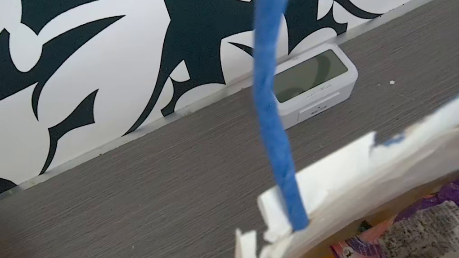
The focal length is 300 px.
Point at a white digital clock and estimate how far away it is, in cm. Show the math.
Pixel: (313, 81)
Endpoints: (298, 55), (325, 109)
Apparent span = √((325 − 298)² + (109 − 55)²) = 60 px
Physical span ≈ 8.5 cm
Depth = focal length × physical span ÷ apparent span = 300 × 8.5 ÷ 60 = 42.5 cm
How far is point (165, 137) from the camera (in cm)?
48.0
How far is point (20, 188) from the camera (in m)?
0.505
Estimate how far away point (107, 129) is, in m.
0.503
